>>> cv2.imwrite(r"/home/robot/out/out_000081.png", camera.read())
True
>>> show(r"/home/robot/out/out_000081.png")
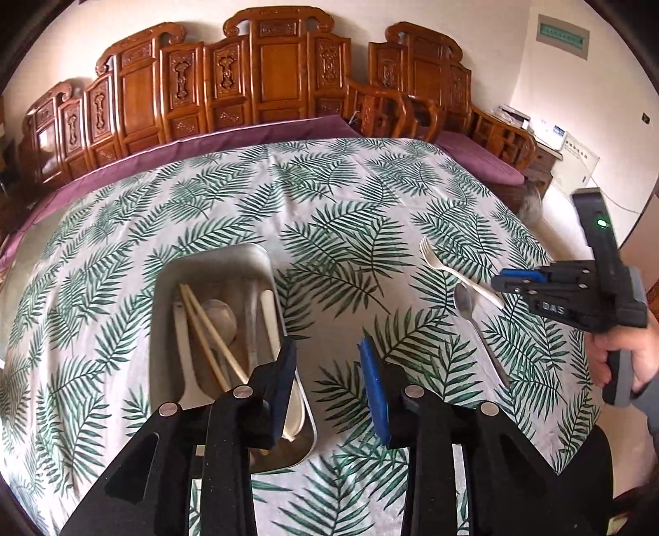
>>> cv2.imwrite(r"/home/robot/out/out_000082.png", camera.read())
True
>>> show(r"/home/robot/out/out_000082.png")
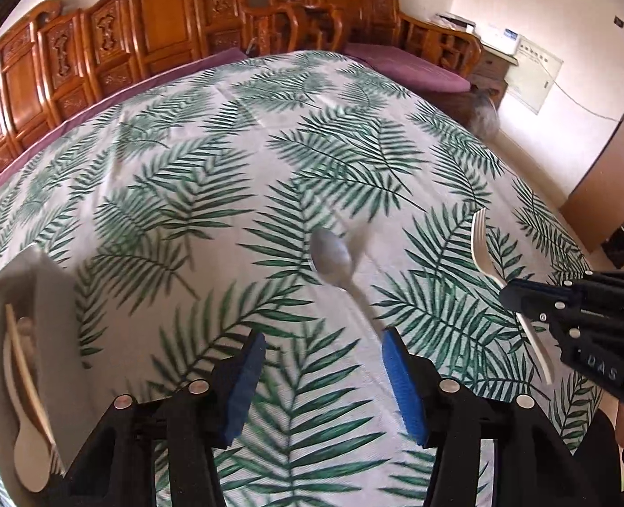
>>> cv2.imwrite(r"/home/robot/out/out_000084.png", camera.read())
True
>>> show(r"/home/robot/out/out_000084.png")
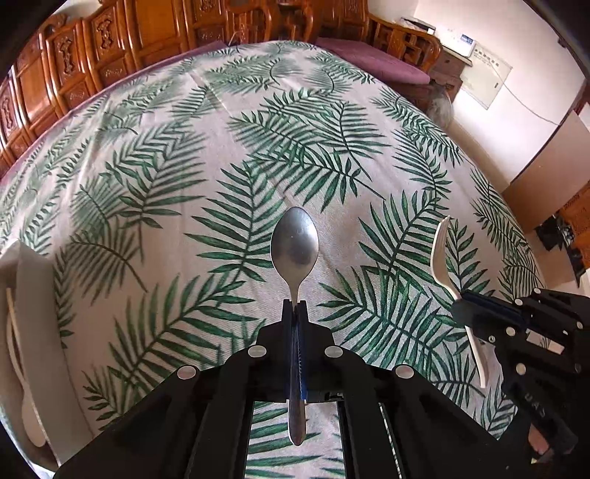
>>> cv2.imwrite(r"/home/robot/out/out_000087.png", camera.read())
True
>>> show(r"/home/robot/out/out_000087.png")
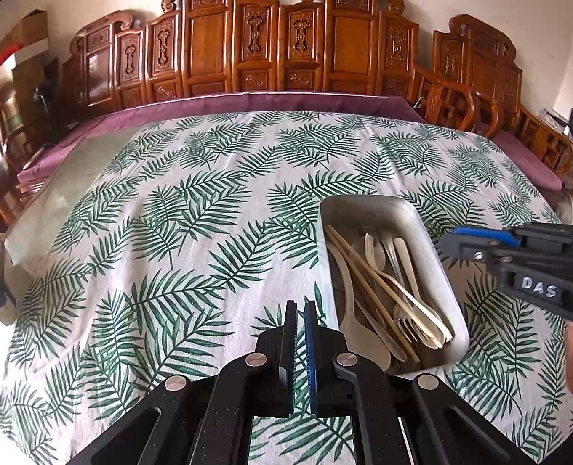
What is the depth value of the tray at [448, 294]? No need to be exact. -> ~21 centimetres.
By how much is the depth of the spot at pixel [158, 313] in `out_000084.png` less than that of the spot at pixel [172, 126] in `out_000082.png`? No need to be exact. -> 18 centimetres.
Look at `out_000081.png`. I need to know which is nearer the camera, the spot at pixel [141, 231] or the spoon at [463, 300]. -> The spoon at [463, 300].
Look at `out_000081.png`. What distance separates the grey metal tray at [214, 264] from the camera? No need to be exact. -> ~25 centimetres.
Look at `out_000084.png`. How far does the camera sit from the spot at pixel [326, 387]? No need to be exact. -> ~7 centimetres.
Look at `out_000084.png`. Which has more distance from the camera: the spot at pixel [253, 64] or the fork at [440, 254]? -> The spot at pixel [253, 64].
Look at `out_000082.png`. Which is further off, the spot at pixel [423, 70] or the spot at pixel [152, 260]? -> The spot at pixel [423, 70].
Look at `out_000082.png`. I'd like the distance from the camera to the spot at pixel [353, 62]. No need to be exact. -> ~49 centimetres.
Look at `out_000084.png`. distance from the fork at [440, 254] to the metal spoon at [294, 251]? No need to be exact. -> ~10 centimetres.
